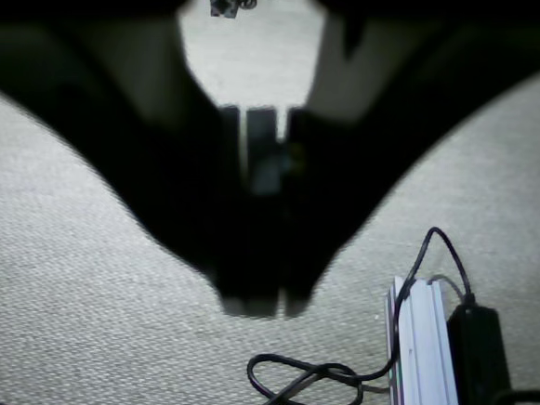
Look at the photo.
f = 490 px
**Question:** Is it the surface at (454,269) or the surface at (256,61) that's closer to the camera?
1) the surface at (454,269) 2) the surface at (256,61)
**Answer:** 1) the surface at (454,269)

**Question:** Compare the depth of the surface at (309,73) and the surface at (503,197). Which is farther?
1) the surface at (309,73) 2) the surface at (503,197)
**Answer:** 1) the surface at (309,73)

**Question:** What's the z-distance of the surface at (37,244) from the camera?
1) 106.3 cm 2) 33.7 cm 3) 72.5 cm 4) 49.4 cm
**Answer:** 3) 72.5 cm

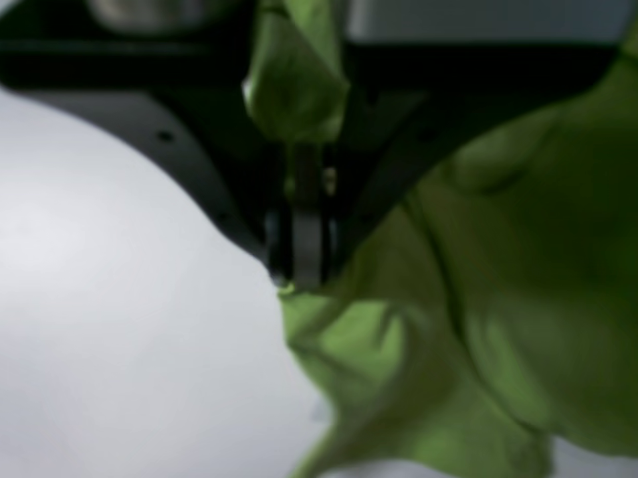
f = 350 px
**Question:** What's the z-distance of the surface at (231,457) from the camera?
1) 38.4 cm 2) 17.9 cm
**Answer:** 2) 17.9 cm

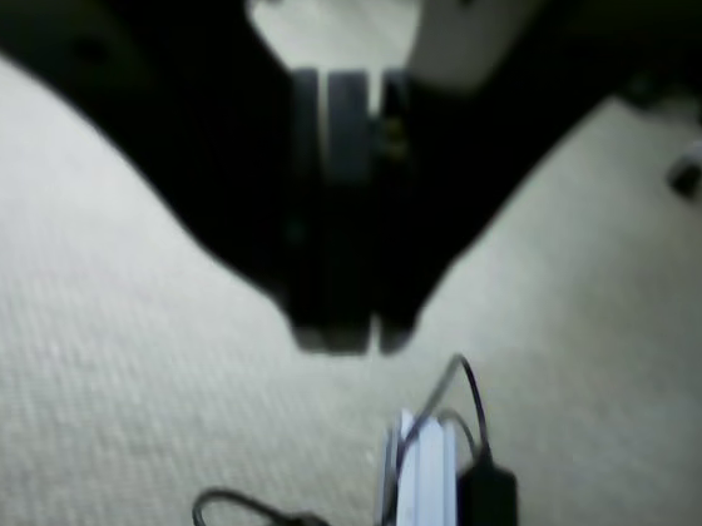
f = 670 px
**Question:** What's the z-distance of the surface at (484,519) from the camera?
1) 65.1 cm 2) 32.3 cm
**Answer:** 1) 65.1 cm

